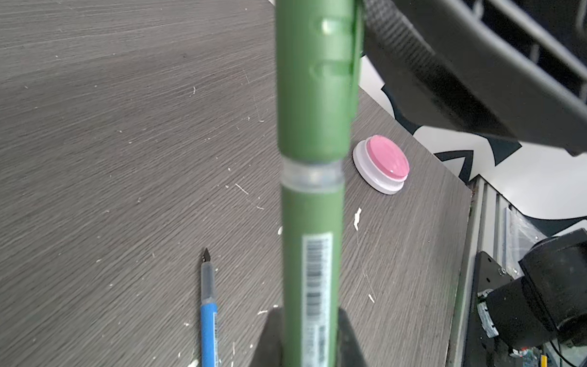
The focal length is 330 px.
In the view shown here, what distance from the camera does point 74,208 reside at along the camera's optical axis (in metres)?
0.26

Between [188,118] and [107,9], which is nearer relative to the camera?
[188,118]

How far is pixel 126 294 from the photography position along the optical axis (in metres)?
0.25

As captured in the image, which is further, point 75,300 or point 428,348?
point 428,348

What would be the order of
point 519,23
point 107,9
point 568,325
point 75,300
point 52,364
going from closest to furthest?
point 519,23, point 52,364, point 75,300, point 568,325, point 107,9

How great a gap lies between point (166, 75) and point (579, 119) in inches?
15.57

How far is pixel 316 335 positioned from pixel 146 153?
0.29 m

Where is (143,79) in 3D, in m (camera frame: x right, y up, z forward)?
(-0.168, 0.112, 0.362)

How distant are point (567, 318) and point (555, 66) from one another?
1.174 feet

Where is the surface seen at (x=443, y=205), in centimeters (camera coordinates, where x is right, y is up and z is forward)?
(24.0, -2.9, 52.0)

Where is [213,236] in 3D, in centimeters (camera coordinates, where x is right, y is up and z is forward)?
(-7.1, -4.1, 30.1)

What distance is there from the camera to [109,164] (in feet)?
0.95

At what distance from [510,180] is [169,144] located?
2.026ft

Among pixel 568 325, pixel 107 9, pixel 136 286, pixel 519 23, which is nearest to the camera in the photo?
pixel 519 23

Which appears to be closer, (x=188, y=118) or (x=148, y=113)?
(x=148, y=113)

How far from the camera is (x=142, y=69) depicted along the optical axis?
1.207ft

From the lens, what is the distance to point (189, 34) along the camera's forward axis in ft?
1.47

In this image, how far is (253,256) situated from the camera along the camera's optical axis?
0.31 meters

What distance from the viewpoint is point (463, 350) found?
0.37 m

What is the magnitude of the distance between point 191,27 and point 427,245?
1.444 feet

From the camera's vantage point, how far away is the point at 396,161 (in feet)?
1.51

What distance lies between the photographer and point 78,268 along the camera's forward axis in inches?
9.42

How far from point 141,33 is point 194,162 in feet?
0.64
